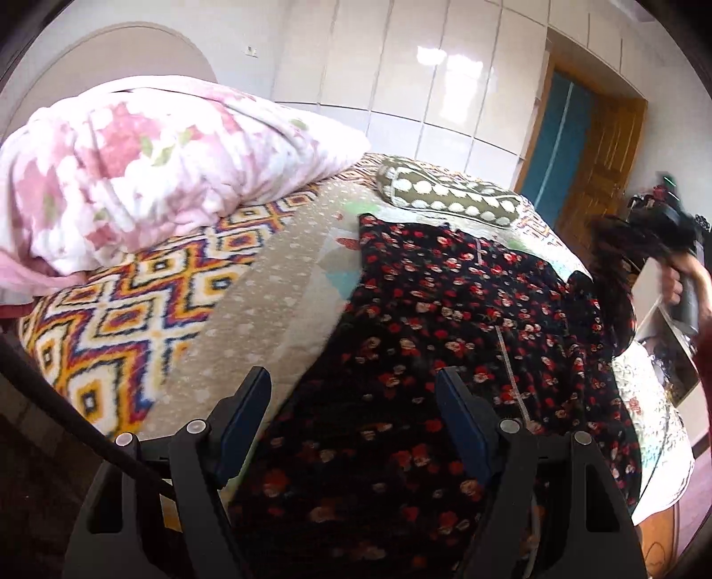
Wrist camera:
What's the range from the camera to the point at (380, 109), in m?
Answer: 1.80 m
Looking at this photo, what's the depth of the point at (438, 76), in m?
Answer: 1.54 m
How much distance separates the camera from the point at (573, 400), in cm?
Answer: 24 cm
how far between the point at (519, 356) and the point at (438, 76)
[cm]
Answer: 223 cm
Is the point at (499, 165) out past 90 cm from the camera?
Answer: yes
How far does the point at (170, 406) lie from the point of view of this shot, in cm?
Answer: 19 cm
